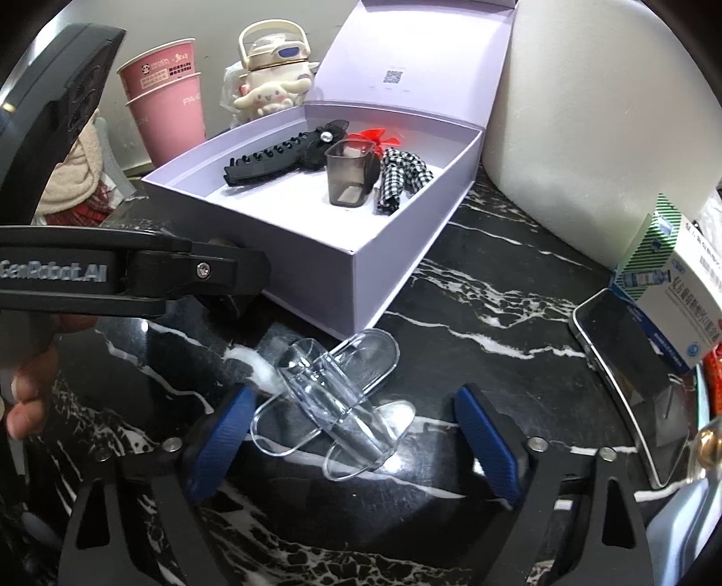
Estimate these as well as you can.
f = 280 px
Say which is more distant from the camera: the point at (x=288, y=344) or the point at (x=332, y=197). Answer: point at (x=332, y=197)
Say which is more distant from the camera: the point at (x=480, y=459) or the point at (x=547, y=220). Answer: point at (x=547, y=220)
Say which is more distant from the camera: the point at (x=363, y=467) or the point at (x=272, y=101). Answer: point at (x=272, y=101)
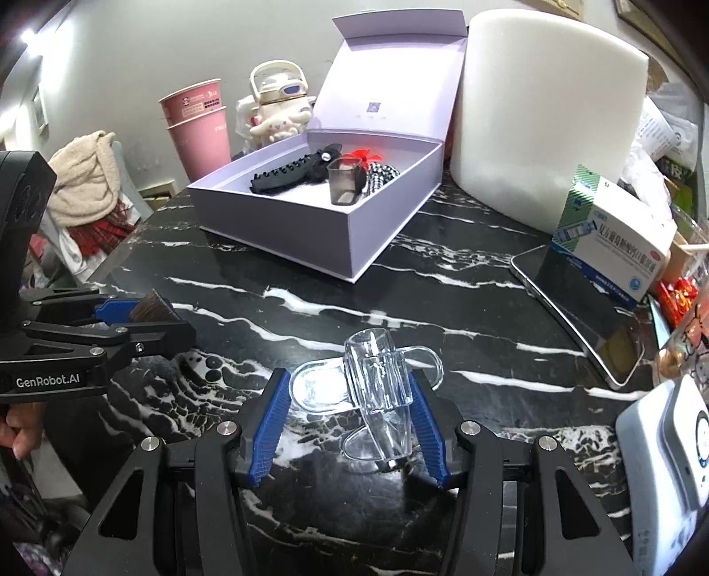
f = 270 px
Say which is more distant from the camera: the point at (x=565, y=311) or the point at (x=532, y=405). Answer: point at (x=565, y=311)
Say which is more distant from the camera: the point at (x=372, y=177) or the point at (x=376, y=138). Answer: point at (x=376, y=138)
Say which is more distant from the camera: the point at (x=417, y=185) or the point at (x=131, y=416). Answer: point at (x=417, y=185)
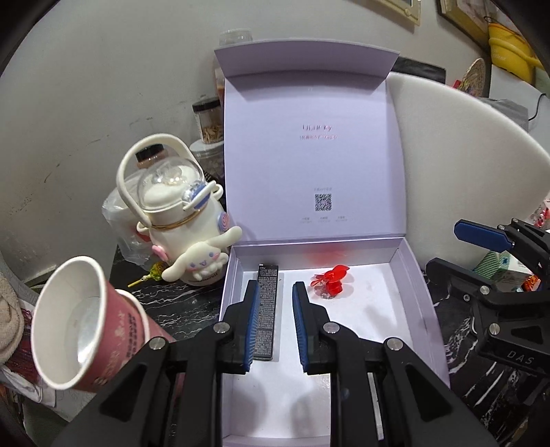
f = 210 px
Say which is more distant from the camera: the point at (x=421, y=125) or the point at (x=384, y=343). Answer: point at (x=421, y=125)
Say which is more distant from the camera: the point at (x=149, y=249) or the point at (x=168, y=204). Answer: point at (x=149, y=249)
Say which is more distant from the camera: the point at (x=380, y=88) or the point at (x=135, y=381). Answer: point at (x=380, y=88)
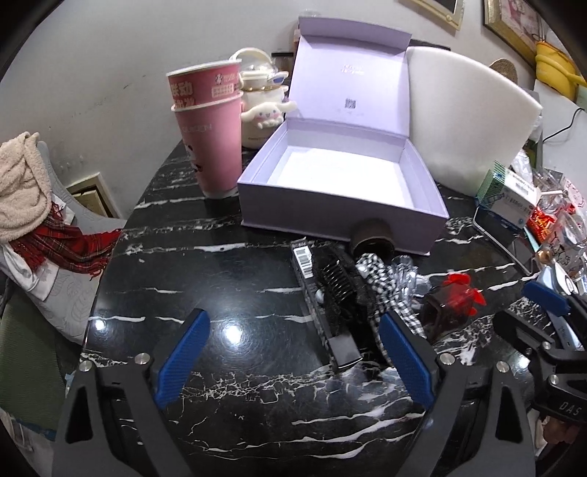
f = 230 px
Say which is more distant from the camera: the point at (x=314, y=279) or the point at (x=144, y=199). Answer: point at (x=144, y=199)
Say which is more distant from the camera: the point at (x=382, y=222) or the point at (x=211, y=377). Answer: point at (x=382, y=222)
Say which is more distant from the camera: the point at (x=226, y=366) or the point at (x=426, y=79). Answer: point at (x=426, y=79)
